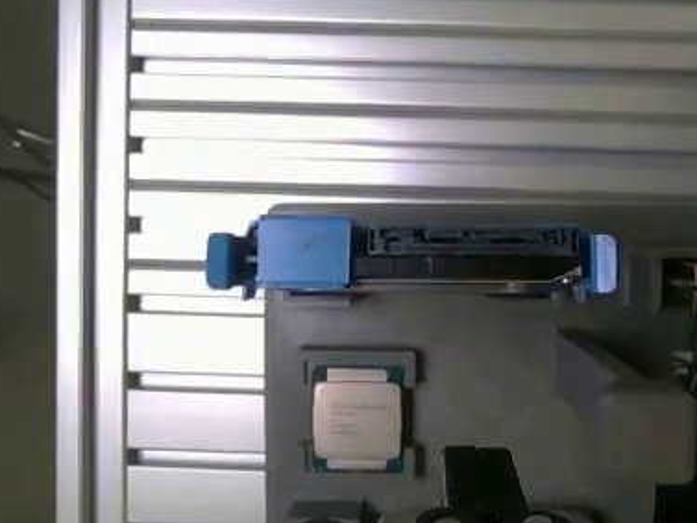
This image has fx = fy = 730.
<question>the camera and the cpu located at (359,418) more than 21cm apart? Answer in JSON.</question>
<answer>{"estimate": true}</answer>
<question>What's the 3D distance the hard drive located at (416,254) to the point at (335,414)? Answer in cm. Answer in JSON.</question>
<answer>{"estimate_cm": 16}</answer>
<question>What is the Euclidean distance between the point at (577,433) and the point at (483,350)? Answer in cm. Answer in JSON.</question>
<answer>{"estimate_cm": 6}</answer>
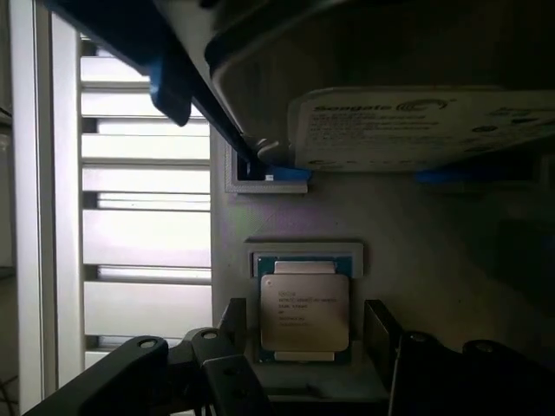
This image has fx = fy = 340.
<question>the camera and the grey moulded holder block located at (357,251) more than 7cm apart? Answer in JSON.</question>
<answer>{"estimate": true}</answer>
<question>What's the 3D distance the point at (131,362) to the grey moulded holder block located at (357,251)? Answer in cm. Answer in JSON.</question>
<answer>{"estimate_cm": 11}</answer>
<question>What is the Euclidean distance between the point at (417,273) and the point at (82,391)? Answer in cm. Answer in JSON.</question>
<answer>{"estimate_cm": 15}</answer>
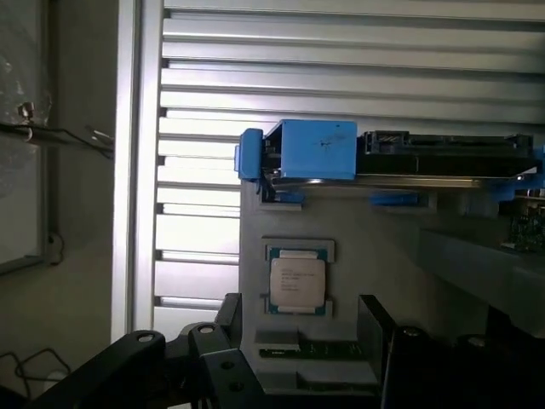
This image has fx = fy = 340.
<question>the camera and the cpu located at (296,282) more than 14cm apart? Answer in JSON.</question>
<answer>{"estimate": true}</answer>
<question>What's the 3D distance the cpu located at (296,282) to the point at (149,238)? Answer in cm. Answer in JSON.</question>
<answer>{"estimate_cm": 13}</answer>
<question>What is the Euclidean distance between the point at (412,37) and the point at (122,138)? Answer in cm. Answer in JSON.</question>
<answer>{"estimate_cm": 25}</answer>
